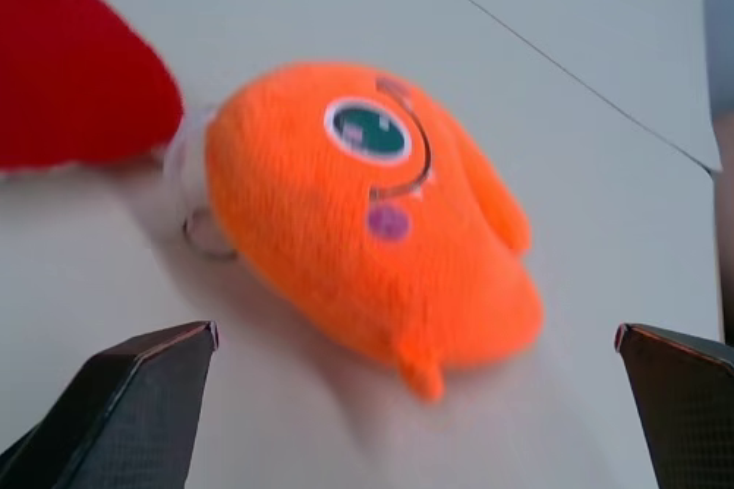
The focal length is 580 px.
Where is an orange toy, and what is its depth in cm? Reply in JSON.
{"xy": [355, 217], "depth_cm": 13.7}
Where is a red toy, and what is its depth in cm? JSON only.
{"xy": [19, 56], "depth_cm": 14.1}
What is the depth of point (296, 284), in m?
0.142
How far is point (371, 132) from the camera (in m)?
0.146
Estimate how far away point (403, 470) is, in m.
0.167
